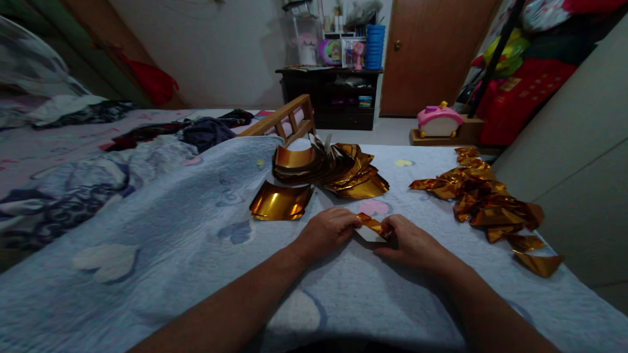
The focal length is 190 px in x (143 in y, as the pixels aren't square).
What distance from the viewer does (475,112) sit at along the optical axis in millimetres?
927

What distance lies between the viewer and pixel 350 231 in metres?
0.330

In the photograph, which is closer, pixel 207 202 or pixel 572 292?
pixel 572 292

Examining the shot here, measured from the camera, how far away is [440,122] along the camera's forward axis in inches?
38.63

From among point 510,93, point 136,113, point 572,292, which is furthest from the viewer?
point 136,113

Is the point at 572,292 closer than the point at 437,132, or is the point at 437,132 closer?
the point at 572,292

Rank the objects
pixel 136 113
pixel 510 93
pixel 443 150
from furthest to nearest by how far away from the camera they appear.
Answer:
pixel 136 113 > pixel 510 93 > pixel 443 150

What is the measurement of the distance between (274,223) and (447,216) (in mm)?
365

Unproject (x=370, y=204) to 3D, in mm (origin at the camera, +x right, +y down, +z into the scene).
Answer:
(132, 86, 407)

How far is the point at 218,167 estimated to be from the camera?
518mm

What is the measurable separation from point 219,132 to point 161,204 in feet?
1.170

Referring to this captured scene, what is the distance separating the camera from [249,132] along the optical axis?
663 millimetres

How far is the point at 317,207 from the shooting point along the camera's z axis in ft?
1.404

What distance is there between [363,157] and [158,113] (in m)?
1.553

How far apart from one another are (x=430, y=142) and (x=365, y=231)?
1.029 metres

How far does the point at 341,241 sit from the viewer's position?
0.314 metres

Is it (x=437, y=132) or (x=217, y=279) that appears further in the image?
(x=437, y=132)

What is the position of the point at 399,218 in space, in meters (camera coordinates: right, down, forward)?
(0.148, 0.097, 0.297)

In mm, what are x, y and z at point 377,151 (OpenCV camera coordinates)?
(229, -119, 629)

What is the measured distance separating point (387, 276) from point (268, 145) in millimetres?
623

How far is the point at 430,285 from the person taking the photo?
24.2 cm

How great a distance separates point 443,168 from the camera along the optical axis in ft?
1.584

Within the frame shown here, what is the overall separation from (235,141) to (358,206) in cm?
42.5
